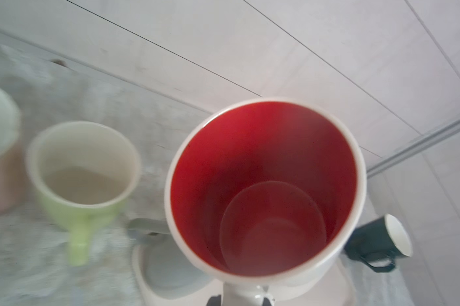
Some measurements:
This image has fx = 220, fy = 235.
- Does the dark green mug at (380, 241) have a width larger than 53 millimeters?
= yes
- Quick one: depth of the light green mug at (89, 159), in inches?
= 9.6
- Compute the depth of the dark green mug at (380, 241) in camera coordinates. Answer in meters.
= 0.454
